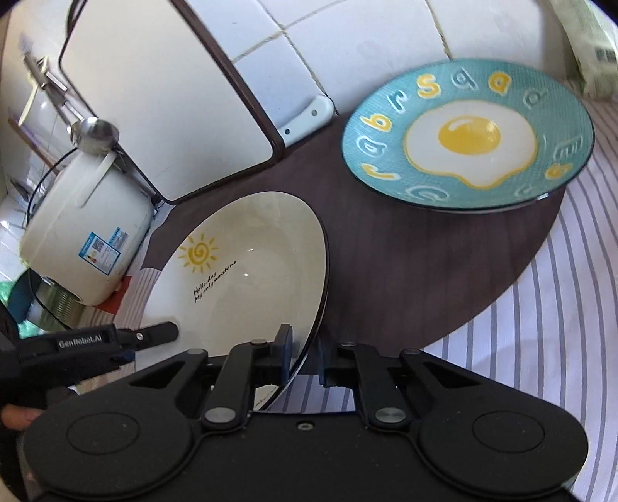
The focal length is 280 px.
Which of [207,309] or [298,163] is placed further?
[298,163]

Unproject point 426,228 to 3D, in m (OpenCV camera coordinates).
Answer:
(0.076, -0.024, 0.169)

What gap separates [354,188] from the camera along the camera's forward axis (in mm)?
224

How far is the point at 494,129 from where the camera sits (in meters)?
0.169

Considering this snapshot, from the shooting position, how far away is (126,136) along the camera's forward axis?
1.143 feet

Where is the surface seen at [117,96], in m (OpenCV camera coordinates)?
(-0.260, -0.236, 0.286)

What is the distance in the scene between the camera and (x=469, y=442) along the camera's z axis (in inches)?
1.69

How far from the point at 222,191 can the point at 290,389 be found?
276 millimetres

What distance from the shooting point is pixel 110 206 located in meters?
0.388

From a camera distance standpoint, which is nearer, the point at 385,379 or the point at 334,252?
the point at 385,379

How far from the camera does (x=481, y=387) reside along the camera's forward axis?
0.061 meters

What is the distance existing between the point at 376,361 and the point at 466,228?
115 mm

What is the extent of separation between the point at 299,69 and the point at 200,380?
318mm

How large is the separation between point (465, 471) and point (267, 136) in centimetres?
32.0

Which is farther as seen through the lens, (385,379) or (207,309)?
(207,309)

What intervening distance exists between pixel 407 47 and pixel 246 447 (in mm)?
323

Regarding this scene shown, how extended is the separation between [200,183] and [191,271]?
0.686 ft

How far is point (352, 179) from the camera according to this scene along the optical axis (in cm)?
23.0

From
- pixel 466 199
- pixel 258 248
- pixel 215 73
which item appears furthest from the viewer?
pixel 215 73

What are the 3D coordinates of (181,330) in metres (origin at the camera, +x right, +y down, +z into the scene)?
(-0.100, 0.052, 0.217)

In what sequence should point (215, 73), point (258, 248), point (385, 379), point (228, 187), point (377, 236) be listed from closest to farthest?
point (385, 379) < point (377, 236) < point (258, 248) < point (215, 73) < point (228, 187)

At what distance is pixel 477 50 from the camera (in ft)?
0.603

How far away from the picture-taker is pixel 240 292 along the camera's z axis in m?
0.206
